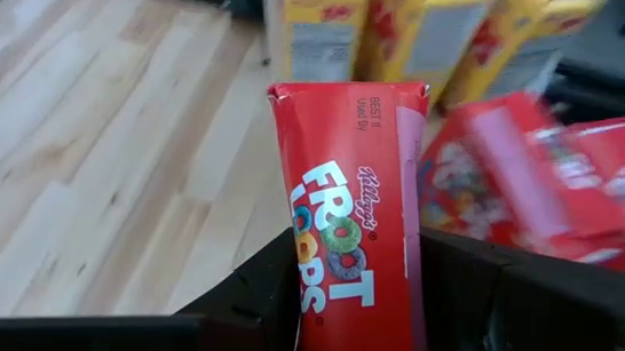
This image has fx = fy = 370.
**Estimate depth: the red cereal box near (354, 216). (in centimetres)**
It's about 8.1 centimetres away.

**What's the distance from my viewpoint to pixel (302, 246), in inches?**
Approximately 3.2 inches.

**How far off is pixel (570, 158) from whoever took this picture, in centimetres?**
The camera is 14.4 centimetres from pixel (570, 158).

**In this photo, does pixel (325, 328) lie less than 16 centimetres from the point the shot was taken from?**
Yes.

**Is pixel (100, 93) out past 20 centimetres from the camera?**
Yes.

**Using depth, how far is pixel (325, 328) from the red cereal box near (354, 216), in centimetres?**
Just about 2.5 centimetres.

